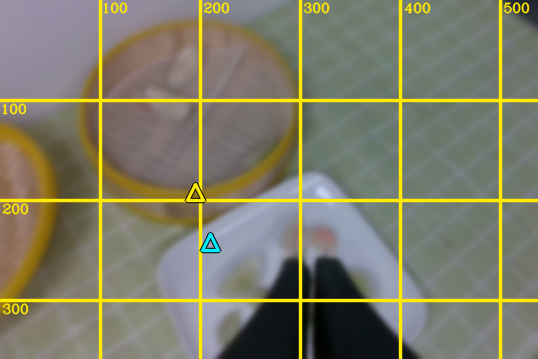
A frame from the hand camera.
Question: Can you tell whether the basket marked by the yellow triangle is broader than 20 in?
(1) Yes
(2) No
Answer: (2) No

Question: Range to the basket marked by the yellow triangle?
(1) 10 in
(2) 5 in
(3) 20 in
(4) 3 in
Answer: (3) 20 in

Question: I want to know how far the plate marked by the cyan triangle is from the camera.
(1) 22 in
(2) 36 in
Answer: (1) 22 in

